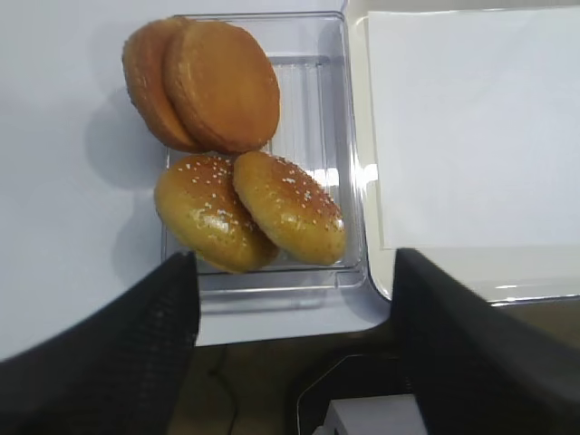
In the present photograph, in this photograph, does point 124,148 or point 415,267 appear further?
point 124,148

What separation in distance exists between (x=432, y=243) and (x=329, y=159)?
4.14 inches

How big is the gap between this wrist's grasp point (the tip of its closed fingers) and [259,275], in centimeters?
22.7

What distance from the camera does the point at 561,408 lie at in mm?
51

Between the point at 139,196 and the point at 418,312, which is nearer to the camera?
the point at 418,312

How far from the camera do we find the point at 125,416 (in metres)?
0.074

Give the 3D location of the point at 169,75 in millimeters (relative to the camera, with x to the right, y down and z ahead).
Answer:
(-79, -78, 288)

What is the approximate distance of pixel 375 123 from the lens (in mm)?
370

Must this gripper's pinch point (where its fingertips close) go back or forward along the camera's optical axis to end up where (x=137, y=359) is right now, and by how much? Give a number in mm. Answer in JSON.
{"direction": "back", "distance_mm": 42}

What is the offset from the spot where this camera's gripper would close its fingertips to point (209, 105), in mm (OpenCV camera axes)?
(-55, -89, 177)

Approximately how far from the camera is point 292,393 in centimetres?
109.3

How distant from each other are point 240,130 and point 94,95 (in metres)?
0.145

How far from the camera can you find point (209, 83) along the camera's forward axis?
30.0 cm

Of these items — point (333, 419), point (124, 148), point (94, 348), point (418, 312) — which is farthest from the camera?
point (333, 419)

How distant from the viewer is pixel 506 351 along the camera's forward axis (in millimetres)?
70

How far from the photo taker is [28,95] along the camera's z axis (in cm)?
37.2

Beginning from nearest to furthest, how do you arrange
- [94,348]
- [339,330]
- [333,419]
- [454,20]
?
1. [94,348]
2. [339,330]
3. [454,20]
4. [333,419]

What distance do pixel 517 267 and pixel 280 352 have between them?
0.893 meters

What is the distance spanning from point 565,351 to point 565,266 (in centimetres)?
32.3

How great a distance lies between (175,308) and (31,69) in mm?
362

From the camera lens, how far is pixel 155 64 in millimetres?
289

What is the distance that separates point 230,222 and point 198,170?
42mm

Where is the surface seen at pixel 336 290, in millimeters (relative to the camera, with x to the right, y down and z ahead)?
(35, 72, 343)

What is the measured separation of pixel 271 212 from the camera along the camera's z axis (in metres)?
0.261

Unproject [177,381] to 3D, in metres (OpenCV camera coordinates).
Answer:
(-0.027, 0.043, 0.104)

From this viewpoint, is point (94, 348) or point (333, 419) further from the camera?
point (333, 419)

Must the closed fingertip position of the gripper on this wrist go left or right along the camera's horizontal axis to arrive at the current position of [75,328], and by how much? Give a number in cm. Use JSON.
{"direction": "left", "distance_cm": 3.9}
